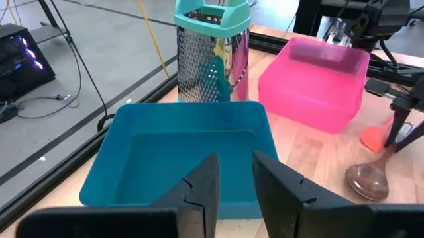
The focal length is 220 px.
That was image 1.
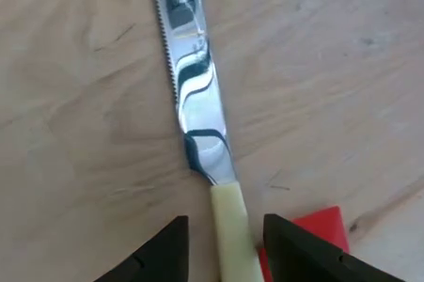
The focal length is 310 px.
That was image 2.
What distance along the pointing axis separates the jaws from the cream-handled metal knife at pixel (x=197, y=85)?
1.5 cm

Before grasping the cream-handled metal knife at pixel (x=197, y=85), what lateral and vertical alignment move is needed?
0.9 cm left, 4.8 cm up

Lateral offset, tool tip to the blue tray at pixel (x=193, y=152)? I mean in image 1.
4.8 cm left

